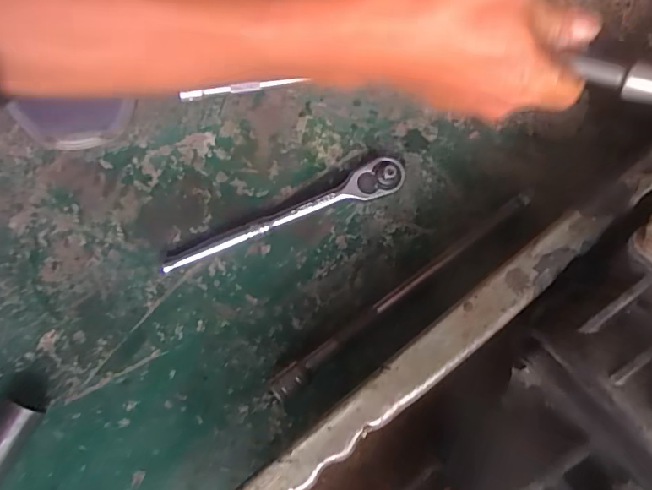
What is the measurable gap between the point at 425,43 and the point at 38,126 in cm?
28.0

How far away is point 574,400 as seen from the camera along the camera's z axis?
0.26 m

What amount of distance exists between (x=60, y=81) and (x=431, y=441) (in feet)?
1.01

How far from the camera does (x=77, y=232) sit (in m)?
0.38

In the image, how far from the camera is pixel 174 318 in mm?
372

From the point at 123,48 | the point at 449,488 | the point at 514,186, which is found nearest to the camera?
the point at 123,48

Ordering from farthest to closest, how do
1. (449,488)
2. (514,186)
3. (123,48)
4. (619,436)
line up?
(514,186) → (449,488) → (619,436) → (123,48)

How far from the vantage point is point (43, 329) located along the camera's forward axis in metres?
0.36

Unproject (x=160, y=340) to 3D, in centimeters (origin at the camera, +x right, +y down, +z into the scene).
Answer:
(-12.1, 6.9, 36.8)

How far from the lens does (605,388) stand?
0.817 feet

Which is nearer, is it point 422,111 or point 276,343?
point 276,343

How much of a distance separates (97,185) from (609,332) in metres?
0.36

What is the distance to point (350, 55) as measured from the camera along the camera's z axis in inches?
9.15

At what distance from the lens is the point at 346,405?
0.26m

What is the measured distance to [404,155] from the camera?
0.41m

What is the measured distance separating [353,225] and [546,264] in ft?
0.50

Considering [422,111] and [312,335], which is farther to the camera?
[422,111]

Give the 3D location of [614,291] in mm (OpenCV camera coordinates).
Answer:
(154, 25, 270)

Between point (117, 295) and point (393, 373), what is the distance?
0.715 feet

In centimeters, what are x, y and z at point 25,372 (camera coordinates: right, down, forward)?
(-20.9, 8.9, 35.3)

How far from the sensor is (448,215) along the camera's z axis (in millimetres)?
403

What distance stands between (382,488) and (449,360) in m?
0.13

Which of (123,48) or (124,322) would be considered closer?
(123,48)
